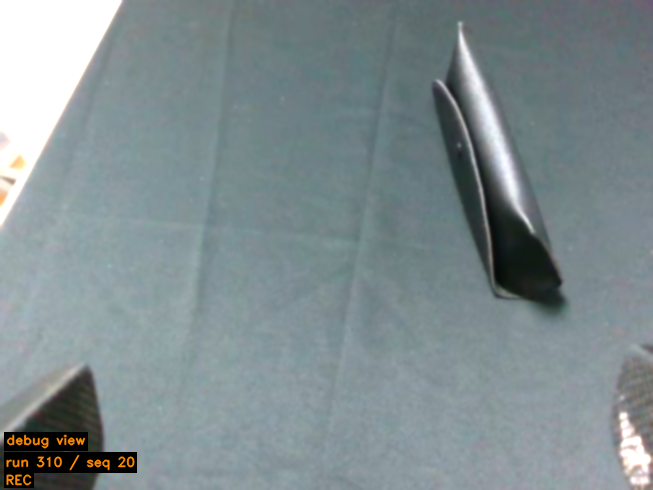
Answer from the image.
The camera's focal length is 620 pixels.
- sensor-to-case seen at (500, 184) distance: 36 centimetres.
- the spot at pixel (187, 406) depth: 36 centimetres.
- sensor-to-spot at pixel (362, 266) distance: 41 centimetres.
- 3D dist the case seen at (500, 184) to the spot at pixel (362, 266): 10 centimetres.
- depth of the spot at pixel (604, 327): 38 centimetres.
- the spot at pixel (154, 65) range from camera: 50 centimetres.
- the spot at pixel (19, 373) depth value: 37 centimetres.
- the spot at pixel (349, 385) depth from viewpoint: 37 centimetres.
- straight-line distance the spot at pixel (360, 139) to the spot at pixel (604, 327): 21 centimetres.
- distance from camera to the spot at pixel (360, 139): 46 centimetres.
